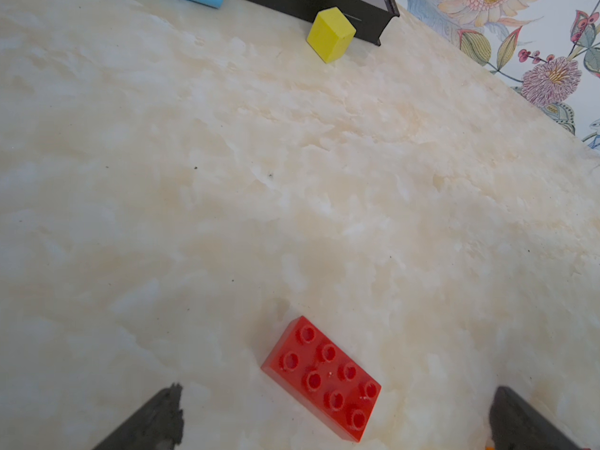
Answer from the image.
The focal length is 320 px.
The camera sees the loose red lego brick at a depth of 17.6 centimeters.
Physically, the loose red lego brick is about 6.4 centimeters in length.
